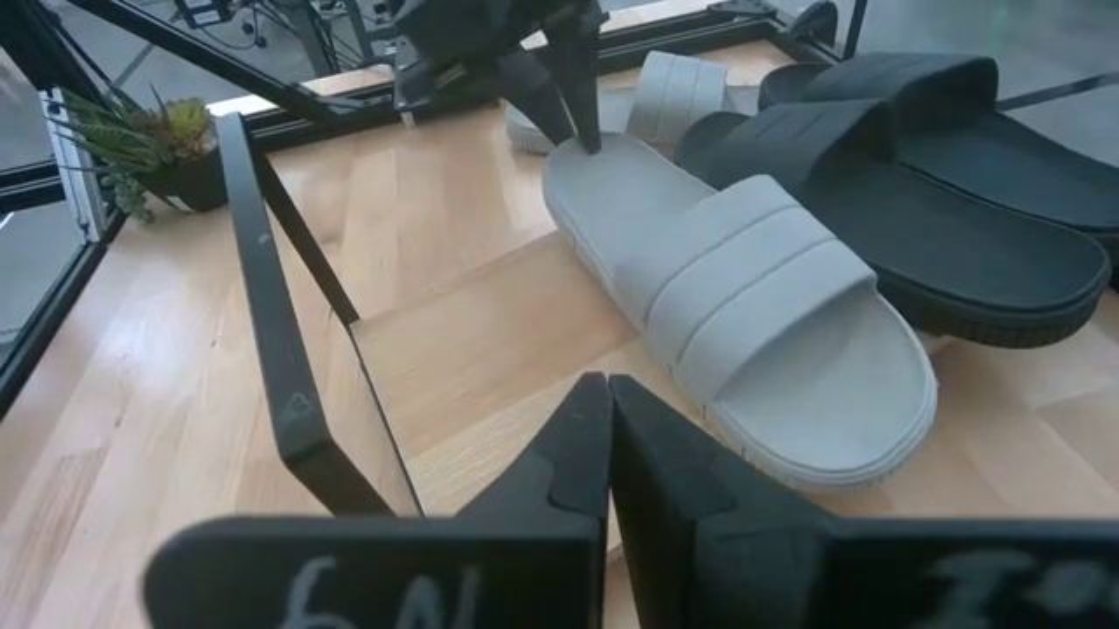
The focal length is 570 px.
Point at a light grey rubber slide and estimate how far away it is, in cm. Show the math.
Pixel: (782, 343)
Opposite edges: (663, 364), (820, 225)
Size in pixels = √((820 − 663)² + (364 − 225)²) = 210 px
Real size ≈ 9.0 cm
Depth = focal length × real size / size in pixels = 570 × 9.0 / 210 = 24.4 cm
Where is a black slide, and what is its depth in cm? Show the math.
Pixel: (992, 276)
Opposite edges: (754, 119), (1074, 329)
Size in pixels = √((1074 − 754)² + (329 − 119)²) = 383 px
Real size ≈ 18.1 cm
Depth = focal length × real size / size in pixels = 570 × 18.1 / 383 = 26.9 cm
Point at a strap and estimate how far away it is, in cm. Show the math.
Pixel: (743, 268)
Opposite edges: (647, 343), (812, 219)
Size in pixels = √((812 − 647)² + (343 − 219)²) = 206 px
Real size ≈ 9.0 cm
Depth = focal length × real size / size in pixels = 570 × 9.0 / 206 = 24.9 cm
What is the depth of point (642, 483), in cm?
8.1
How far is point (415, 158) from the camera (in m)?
0.562
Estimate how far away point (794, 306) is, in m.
0.222
